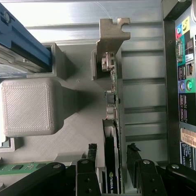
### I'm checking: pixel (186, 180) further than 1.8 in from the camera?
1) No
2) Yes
2) Yes

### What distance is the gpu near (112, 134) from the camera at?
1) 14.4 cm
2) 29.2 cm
1) 14.4 cm

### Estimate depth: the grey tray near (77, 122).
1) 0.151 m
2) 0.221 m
2) 0.221 m

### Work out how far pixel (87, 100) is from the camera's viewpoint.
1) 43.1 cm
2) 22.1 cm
2) 22.1 cm

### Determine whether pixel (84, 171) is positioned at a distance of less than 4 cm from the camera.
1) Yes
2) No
2) No

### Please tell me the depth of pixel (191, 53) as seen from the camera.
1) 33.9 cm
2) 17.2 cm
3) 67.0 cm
2) 17.2 cm

